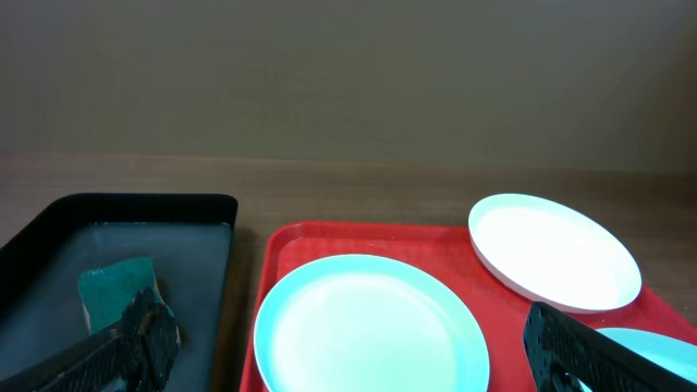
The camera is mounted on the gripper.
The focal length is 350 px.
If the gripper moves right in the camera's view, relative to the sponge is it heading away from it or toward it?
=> Away from it.
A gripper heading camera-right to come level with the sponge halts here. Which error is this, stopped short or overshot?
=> Overshot.
